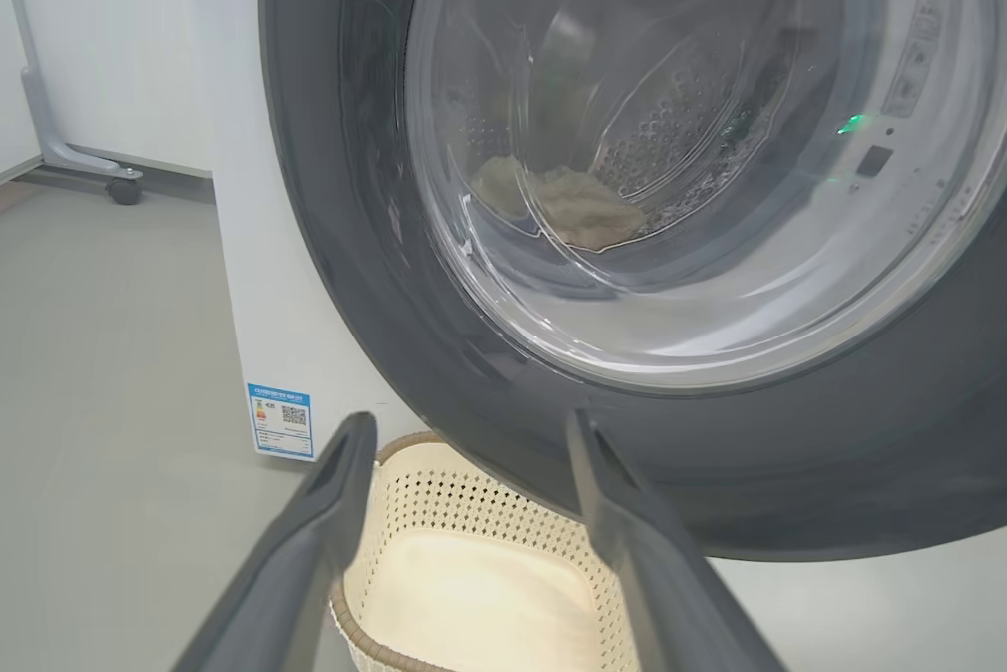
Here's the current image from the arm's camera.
Query: With columns numbered from the left edge, is the column shift that would bring the caster wheel to the centre negative or positive?
Result: Positive.
Query: Suppose two copies of the caster wheel slid sideways at the same speed in opposite directions. Which way, left or right, is the one that exits the photo last going?
Result: Right.
